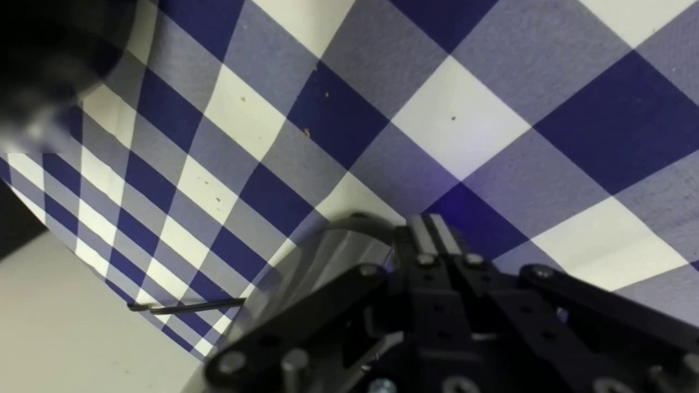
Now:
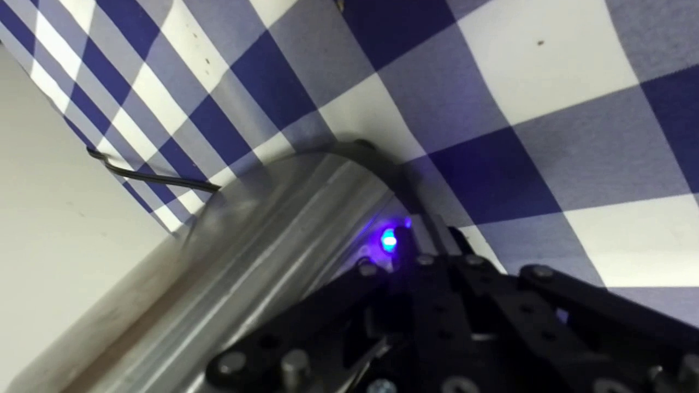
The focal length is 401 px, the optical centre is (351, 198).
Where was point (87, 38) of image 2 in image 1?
[120, 209]
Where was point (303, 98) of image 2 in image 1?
[301, 203]
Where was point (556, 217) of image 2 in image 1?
[528, 245]
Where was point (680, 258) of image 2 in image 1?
[636, 250]
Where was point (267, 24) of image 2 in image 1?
[259, 158]
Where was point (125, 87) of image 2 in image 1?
[155, 239]
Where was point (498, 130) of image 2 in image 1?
[453, 187]
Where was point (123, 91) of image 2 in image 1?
[153, 243]
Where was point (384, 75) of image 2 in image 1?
[354, 171]
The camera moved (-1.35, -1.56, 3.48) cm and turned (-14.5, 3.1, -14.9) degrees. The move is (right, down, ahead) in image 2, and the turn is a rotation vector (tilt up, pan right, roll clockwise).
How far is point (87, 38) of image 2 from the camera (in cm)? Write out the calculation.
Match in image 1: (120, 209)
Lens distortion: small
Without the rotation = (120, 209) rotated by (14.5, -3.1, 14.9) degrees = (98, 37)
Parallax in x = 98 - 87 = 11 px
Pixels from centre = 98 - 351 = -253 px
Depth = (focal length * move right - pixels from centre * move ahead) / parallax = (401 * (-1.35) - (-253) * 3.48) / 11 = (-541.35 - (-880.44)) / 11 = 339.09 / 11 = 30.8 cm
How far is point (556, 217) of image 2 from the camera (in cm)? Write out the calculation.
Match in image 1: (528, 245)
Lens distortion: small
Without the rotation = (528, 245) rotated by (14.5, -3.1, 14.9) degrees = (497, 184)
Parallax in x = 497 - 556 = -59 px
Pixels from centre = 497 - 351 = 146 px
Depth = (focal length * move right - pixels from centre * move ahead) / parallax = (401 * (-1.35) - 146 * 3.48) / (-59) = (-541.35 - 508.08) / (-59) = -1049.43 / (-59) = 17.8 cm
